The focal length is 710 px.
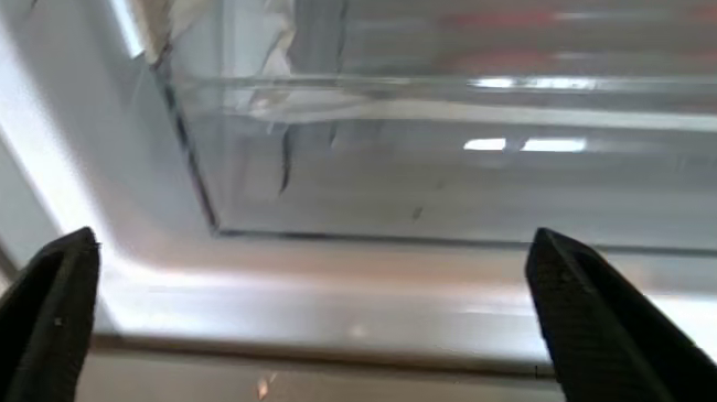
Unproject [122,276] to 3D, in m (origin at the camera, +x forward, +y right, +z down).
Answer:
(0.249, -0.086, 0.027)

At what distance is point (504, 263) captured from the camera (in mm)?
253

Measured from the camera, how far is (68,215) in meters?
0.22

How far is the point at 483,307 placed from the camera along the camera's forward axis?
0.25 m

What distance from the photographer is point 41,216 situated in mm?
218

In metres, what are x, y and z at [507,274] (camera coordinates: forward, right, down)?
(0.251, 0.050, 0.026)

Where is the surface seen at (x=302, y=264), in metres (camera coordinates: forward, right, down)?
(0.251, -0.020, 0.022)

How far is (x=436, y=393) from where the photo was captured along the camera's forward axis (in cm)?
27.6

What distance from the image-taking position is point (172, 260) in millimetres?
250

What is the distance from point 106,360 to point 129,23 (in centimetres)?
14.7

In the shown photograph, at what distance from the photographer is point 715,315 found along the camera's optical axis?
25.4 cm

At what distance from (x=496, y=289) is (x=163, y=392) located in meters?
0.13

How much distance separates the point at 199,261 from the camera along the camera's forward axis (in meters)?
0.25

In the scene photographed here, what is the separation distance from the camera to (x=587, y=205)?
256mm
